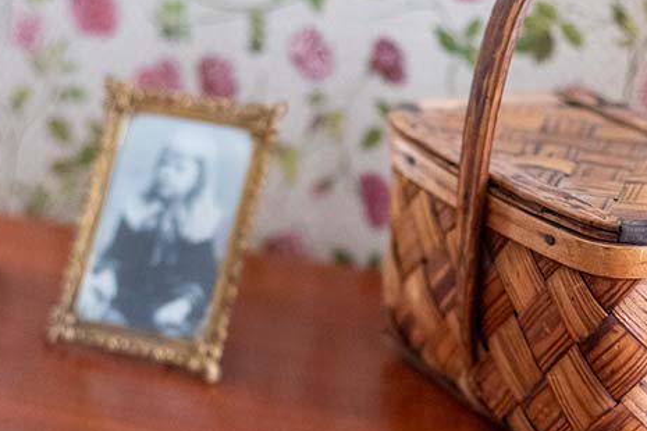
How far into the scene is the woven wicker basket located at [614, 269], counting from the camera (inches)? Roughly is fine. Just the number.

45

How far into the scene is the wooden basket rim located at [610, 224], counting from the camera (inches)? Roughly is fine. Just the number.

45

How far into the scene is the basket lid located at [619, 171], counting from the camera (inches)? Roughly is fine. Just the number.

49

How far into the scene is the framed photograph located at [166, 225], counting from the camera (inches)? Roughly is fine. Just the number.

54

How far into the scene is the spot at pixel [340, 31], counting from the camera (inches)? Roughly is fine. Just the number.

60

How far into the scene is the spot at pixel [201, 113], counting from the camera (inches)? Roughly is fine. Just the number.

54

